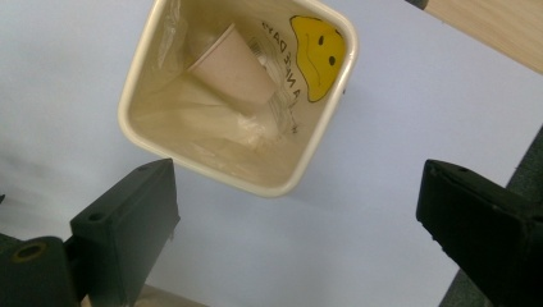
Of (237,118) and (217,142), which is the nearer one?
(217,142)

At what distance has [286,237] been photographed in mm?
397

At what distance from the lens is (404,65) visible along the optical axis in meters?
0.365

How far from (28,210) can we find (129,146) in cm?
16.2

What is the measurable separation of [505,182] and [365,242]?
0.220 meters

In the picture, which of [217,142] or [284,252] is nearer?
[217,142]

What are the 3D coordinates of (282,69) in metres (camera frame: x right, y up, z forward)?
(0.013, 0.099, 0.329)

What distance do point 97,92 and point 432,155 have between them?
452mm

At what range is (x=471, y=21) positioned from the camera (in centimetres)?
35.7

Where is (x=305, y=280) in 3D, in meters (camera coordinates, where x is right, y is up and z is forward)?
(0.051, -0.189, 0.410)

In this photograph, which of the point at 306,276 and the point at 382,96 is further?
the point at 306,276

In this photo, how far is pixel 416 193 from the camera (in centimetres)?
39.7

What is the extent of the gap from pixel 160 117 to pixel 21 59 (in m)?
0.213

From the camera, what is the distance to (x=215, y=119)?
356 millimetres

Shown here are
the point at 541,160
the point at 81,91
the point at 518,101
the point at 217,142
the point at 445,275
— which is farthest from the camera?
the point at 541,160

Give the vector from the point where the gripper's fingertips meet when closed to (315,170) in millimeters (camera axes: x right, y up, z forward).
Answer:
(53, -18, 271)

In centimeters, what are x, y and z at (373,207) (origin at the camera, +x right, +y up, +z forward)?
(14.6, -7.8, 39.7)

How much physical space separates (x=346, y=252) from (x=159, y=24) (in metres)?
0.368

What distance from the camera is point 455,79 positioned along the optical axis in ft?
1.219

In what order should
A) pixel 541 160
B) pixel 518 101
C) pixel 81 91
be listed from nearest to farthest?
pixel 81 91 → pixel 518 101 → pixel 541 160

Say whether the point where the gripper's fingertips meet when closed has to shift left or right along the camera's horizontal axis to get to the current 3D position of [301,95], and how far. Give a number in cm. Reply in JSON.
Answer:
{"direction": "right", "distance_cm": 2.5}

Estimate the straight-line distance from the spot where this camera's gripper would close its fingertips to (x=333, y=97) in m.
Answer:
0.128

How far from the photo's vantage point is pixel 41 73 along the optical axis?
340 mm

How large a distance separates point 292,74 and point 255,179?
0.138m

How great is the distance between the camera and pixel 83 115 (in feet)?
1.153

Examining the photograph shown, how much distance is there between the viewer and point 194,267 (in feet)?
1.301

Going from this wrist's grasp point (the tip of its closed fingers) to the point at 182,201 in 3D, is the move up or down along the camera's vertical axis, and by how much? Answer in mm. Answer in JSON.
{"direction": "down", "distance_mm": 59}
